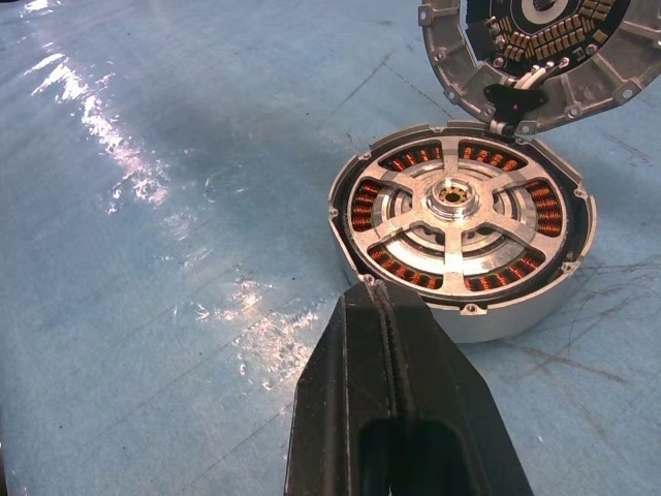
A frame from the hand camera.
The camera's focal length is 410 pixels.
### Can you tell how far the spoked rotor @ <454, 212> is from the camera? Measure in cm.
Somewhere near 15.3 centimeters.

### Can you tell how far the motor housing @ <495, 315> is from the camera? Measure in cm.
Somewhere near 13.2 centimeters.

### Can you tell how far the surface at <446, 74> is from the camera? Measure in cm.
Somewhere near 16.4 centimeters.

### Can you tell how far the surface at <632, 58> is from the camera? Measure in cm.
Somewhere near 12.5 centimeters.

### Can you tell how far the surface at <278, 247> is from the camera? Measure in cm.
Somewhere near 19.7 centimeters.

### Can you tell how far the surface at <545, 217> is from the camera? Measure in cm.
Somewhere near 14.8 centimeters.

